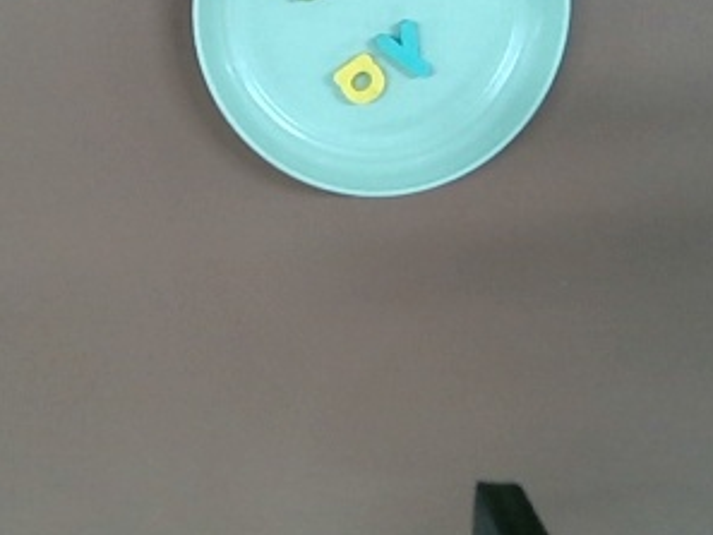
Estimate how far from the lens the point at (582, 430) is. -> 61.1 cm.
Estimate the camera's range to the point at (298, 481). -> 60.3 cm.
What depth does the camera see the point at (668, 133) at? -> 54.7 cm.
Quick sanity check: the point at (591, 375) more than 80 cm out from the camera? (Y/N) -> N.
